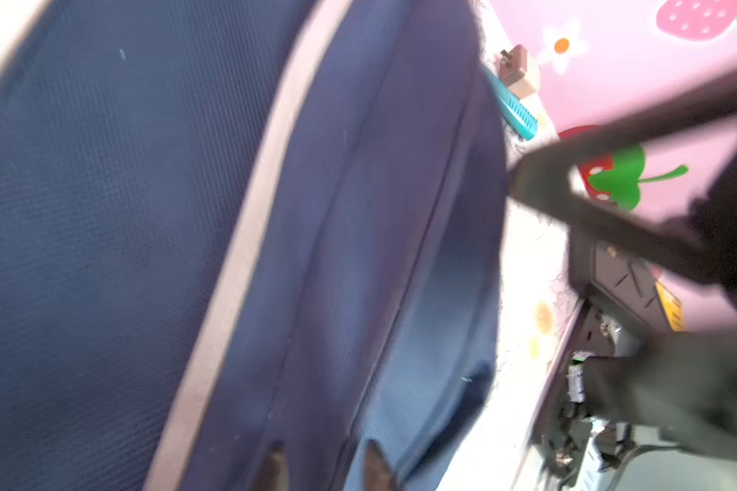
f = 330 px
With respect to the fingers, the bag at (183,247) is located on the left.
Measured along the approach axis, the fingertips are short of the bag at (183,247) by 45 mm.
